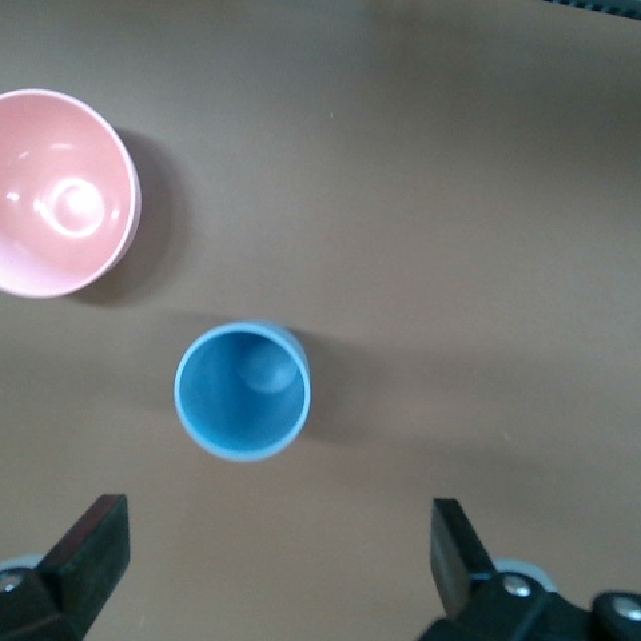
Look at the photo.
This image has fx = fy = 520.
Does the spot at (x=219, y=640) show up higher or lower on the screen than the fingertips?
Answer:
lower
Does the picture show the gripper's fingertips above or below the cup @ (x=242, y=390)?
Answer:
below
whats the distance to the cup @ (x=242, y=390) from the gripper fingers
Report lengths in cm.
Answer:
23.4 centimetres
